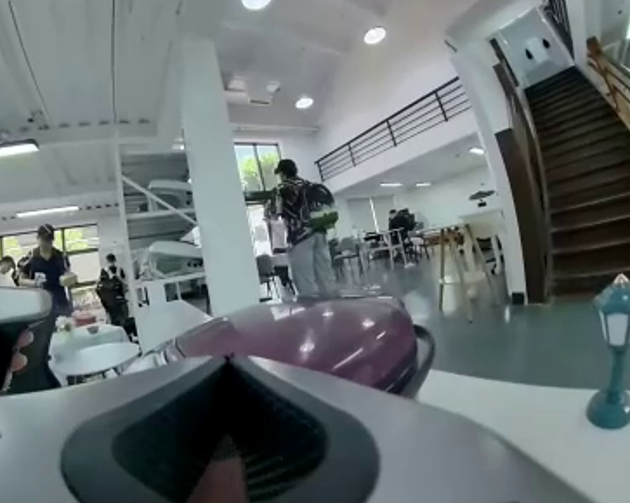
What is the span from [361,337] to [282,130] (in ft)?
29.625

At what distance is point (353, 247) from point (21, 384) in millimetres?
5376

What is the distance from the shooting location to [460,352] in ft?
5.417

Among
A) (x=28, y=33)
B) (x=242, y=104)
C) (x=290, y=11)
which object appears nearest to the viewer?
(x=28, y=33)

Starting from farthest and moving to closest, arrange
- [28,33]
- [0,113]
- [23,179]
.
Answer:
[23,179] → [0,113] → [28,33]

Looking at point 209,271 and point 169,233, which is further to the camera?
point 169,233

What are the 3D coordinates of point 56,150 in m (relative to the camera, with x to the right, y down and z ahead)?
(-3.303, -1.331, 2.184)

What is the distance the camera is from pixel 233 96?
5.865 meters

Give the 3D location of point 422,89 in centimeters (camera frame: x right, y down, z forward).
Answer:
(285.8, -384.9, 592.3)

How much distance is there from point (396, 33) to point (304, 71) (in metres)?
2.761

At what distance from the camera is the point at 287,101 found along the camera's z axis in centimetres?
758.0

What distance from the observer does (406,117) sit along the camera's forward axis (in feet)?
20.600

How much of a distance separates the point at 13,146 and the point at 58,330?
189.8 cm

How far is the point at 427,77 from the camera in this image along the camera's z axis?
5729mm

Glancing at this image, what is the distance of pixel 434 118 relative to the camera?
19.201ft

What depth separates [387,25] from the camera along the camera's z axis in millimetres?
5695

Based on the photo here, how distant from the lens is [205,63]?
54.85 inches

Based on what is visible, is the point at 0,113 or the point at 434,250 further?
the point at 434,250

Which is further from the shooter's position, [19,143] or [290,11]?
[290,11]

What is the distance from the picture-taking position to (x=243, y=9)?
4103 mm

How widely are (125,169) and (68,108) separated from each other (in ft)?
4.725

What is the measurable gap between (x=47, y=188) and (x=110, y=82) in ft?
10.268

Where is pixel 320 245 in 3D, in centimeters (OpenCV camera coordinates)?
(5.4, -5.8, 261.2)
